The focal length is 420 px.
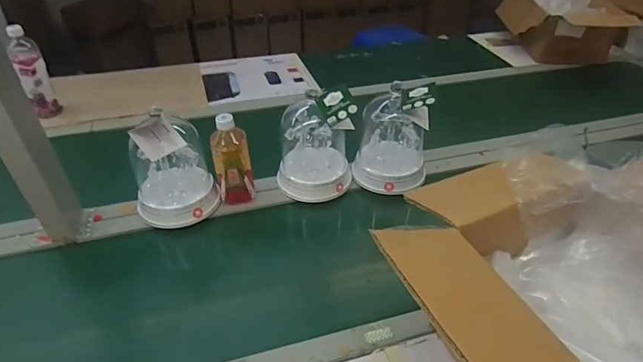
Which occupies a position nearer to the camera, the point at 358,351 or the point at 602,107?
the point at 358,351

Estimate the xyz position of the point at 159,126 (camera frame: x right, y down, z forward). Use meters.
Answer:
(-0.273, -0.093, 0.708)

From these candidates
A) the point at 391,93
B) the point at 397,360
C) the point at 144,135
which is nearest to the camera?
the point at 397,360

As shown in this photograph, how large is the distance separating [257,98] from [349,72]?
1.176 ft

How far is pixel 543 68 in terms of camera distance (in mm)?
1386

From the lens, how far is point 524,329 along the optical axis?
40.6 centimetres

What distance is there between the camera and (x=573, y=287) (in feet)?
1.758

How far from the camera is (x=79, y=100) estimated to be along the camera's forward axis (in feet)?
3.689

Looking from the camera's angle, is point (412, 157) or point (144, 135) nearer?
point (144, 135)

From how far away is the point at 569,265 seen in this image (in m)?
0.541

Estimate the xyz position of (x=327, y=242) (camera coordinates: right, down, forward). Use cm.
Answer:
(1.4, 14.3, 97.5)

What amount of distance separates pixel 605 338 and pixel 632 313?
4.4 centimetres

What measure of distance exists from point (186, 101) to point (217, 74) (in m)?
0.142

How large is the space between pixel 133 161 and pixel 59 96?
494 millimetres

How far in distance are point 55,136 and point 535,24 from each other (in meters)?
1.431

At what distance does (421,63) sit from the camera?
137.2cm

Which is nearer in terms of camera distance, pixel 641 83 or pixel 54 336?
pixel 54 336

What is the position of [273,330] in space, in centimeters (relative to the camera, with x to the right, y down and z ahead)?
(-11.7, 36.5, 103.0)

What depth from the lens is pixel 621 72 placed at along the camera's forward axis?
1.436 metres

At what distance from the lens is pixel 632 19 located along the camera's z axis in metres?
1.280

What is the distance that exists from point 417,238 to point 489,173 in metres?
0.197

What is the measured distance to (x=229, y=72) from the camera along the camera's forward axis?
4.345 ft

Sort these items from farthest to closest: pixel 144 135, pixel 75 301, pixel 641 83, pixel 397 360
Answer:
1. pixel 641 83
2. pixel 75 301
3. pixel 144 135
4. pixel 397 360
